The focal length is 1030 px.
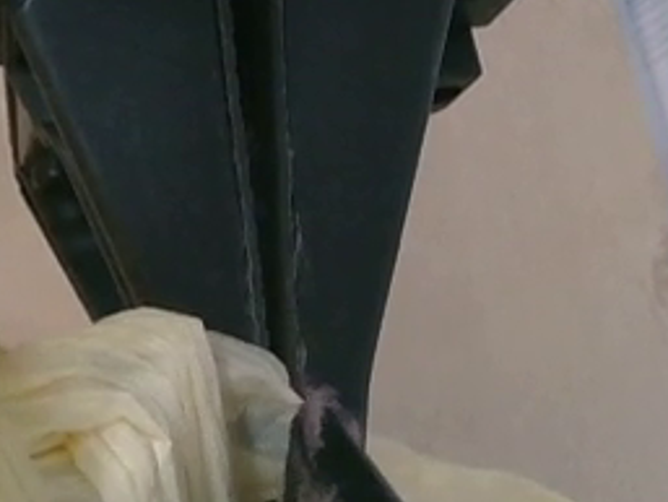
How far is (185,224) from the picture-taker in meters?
0.101

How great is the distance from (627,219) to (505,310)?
12.5cm

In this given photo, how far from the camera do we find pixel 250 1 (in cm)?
10.7

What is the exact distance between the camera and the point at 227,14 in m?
0.103

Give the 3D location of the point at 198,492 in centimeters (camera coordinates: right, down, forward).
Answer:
(-1.1, 2.0, 8.6)

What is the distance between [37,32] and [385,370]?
0.376 m

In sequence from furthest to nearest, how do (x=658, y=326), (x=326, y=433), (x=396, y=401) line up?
(x=658, y=326) > (x=396, y=401) > (x=326, y=433)

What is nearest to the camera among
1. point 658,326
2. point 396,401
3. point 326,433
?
point 326,433

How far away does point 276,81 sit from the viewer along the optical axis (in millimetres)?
105

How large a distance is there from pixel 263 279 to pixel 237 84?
0.066 ft

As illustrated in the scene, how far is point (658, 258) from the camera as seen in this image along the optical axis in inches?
23.64

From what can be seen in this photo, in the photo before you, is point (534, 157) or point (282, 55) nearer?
point (282, 55)

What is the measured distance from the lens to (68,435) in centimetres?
8.4

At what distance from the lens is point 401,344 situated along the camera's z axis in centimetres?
47.3

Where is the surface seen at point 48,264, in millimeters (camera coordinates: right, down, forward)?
(-111, 5, 391)

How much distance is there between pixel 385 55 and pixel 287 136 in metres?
0.014

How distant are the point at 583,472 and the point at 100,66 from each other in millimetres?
442

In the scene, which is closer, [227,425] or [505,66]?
[227,425]

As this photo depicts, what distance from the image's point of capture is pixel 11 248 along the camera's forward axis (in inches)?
15.14

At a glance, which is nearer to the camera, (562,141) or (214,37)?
(214,37)

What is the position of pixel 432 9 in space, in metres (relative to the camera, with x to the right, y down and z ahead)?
(0.011, -0.026, 0.110)

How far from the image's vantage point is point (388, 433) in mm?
448

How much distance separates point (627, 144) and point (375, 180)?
554mm
